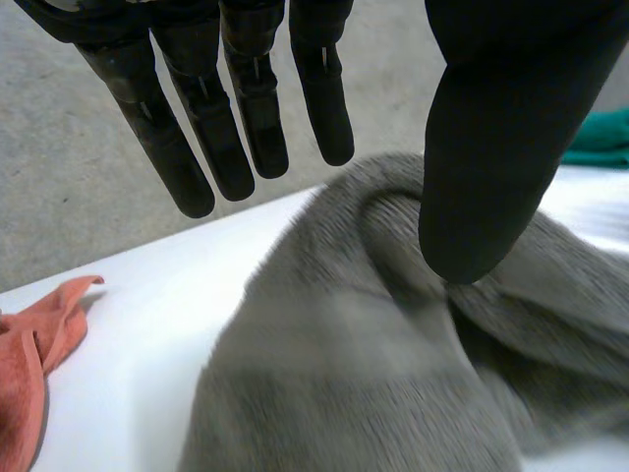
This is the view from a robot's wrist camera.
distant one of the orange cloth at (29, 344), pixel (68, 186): Pixel (68, 186).
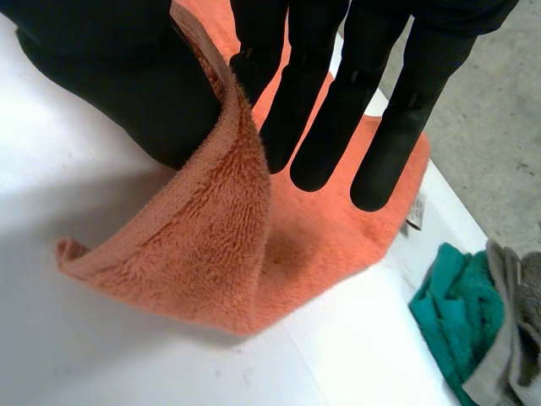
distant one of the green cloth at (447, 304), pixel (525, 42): Pixel (525, 42).
